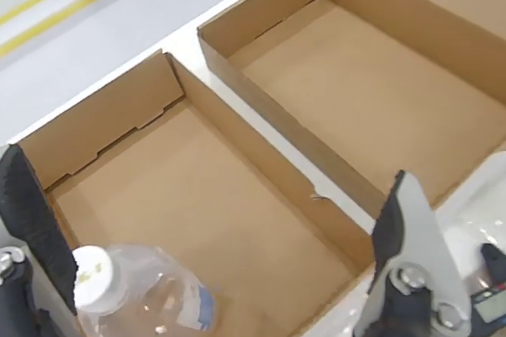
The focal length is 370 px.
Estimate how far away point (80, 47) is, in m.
1.855
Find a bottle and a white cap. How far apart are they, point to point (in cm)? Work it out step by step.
Bottle: pixel (137, 301), depth ≈ 19.1 cm
White cap: pixel (96, 284), depth ≈ 17.2 cm
Gap across the image ≈ 2.1 cm
Depth gap = 19.1 - 17.2 = 1.9 cm
Straight-line distance = √(gap across the image² + depth gap²) = √(2.1² + 1.9²) = 2.8 cm
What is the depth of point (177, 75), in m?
0.441
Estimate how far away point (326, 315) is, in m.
0.227
